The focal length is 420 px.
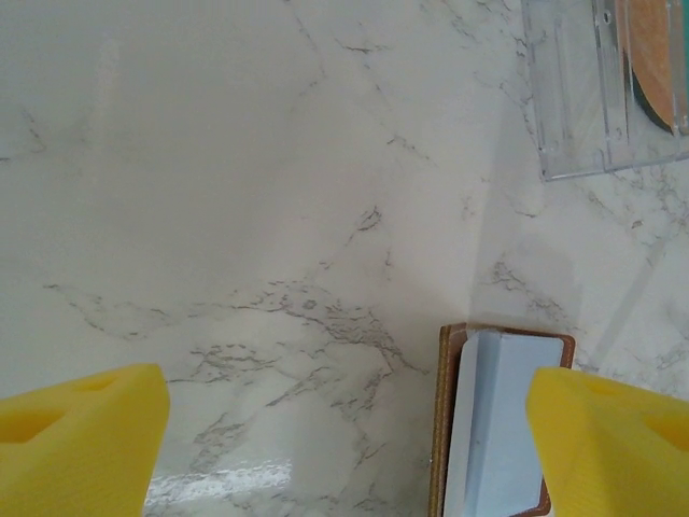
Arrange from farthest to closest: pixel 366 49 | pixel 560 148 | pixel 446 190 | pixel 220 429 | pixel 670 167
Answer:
pixel 670 167 > pixel 560 148 > pixel 446 190 > pixel 366 49 > pixel 220 429

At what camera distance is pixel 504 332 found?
224 mm

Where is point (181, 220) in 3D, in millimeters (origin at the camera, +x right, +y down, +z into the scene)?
(-55, -12, 142)

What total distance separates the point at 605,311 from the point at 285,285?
0.229 metres

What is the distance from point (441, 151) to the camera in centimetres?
20.0

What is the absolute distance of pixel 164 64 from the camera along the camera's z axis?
0.138m

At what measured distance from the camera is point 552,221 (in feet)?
0.803

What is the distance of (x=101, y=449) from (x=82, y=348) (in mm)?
70

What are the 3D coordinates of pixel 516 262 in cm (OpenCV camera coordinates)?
(9.5, 0.3, 23.0)

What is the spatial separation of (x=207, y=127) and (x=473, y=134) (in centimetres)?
13.0

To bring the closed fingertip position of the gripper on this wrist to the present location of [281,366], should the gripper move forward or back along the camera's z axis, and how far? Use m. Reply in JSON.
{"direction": "forward", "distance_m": 0.067}

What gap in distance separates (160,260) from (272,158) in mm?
54

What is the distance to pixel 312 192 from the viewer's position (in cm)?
16.7

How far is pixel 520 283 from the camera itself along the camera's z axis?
23.2 cm

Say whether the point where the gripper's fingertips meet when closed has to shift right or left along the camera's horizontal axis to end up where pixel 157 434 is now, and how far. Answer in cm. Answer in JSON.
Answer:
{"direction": "left", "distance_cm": 4.2}

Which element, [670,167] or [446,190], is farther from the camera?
[670,167]

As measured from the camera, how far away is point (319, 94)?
6.55 inches

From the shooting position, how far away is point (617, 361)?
288mm

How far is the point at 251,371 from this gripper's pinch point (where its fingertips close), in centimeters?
7.2

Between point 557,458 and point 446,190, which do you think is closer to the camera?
point 557,458

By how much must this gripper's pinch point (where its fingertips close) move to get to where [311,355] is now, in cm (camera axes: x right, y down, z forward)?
(-1.4, 1.0, 7.4)

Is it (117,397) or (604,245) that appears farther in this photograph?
(604,245)

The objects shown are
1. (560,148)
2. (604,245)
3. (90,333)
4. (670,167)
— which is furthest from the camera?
(670,167)

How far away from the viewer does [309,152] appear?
0.165 meters

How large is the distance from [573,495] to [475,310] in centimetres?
14.1

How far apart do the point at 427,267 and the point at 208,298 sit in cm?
10.1

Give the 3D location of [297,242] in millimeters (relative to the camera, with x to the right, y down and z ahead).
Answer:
(-18, -5, 164)
